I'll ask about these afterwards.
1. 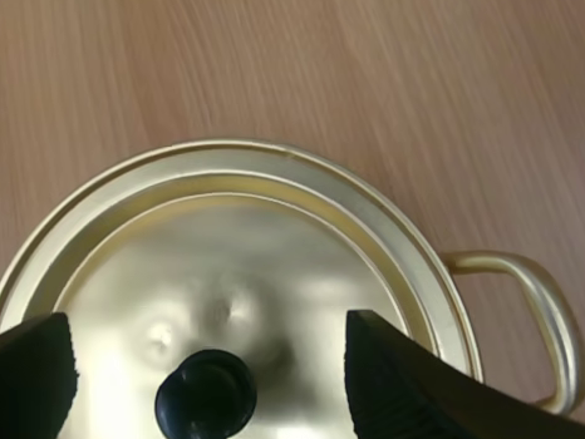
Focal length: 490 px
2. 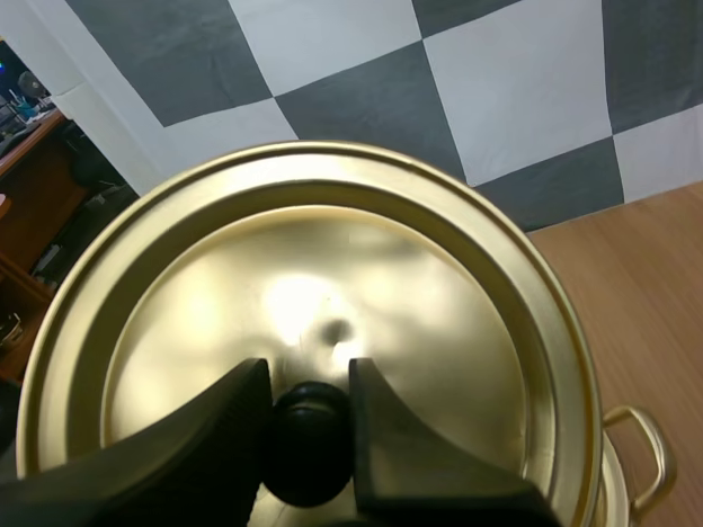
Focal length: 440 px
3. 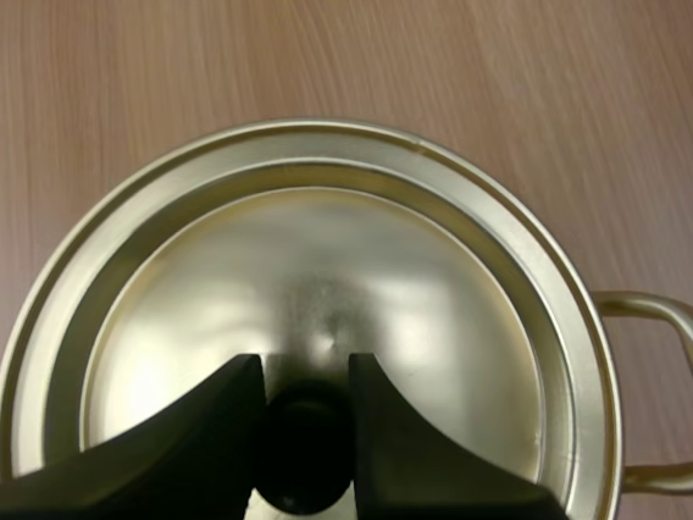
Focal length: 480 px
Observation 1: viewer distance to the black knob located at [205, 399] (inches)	5
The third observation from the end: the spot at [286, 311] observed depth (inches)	7
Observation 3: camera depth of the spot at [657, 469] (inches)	5
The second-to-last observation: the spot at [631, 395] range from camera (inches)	13
